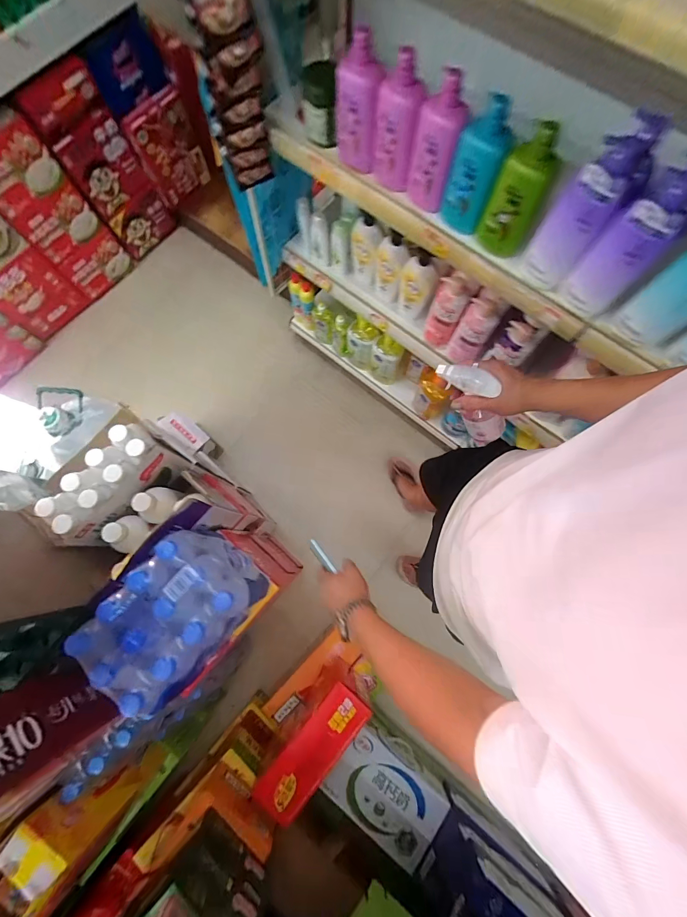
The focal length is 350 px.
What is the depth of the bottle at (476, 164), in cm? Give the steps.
Endpoints: (505, 96), (448, 226)
Actual size ≈ 25.7 cm
Apparent size = √((505 − 448)² + (226 − 96)²) = 142 px
Distance from the camera = focal length × actual size ÷ apparent size = 350 × 25.7 ÷ 142 = 63.3 cm
